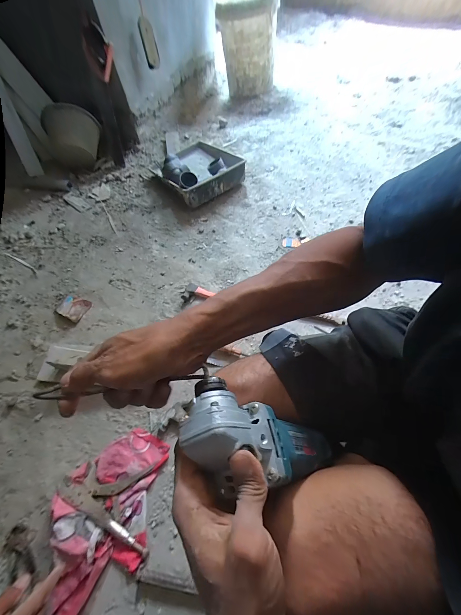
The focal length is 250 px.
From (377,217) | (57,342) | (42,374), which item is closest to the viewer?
(377,217)

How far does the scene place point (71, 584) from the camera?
45.0 centimetres

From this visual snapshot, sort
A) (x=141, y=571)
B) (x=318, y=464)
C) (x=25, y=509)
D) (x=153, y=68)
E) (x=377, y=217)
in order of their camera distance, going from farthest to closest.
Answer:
(x=153, y=68) → (x=25, y=509) → (x=141, y=571) → (x=318, y=464) → (x=377, y=217)

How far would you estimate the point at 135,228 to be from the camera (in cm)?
90.8

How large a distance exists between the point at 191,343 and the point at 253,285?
3.19 inches

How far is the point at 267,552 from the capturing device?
148 mm

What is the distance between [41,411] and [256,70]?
5.880 ft

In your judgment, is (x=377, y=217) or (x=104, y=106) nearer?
(x=377, y=217)

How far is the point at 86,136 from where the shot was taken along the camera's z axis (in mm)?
1115

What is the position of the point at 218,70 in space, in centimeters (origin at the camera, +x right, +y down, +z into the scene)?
(-7.5, -147.0, 155.3)

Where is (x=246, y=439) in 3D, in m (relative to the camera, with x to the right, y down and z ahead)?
(0.012, 0.099, 0.188)

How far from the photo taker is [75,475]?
1.735ft

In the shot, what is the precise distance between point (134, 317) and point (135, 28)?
43.58 inches

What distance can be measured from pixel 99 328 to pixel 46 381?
0.176 m

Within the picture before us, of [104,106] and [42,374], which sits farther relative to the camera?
[104,106]

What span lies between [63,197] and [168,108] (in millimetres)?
667

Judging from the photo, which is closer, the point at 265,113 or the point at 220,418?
the point at 220,418

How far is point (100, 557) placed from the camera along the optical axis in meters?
0.457

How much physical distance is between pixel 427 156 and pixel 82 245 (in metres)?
1.421

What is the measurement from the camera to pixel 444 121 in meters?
1.206

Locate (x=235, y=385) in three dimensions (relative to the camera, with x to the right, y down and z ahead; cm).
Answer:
(0.6, 9.2, 29.6)

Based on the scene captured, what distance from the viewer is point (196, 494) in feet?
0.610

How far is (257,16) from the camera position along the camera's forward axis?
3.732 ft
